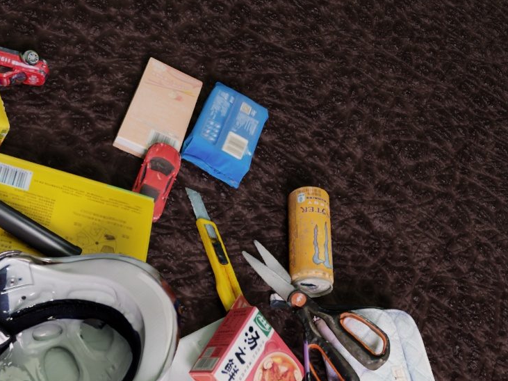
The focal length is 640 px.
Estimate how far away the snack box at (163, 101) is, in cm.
88.4
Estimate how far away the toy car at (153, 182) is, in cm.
81.6
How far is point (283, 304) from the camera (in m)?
0.850
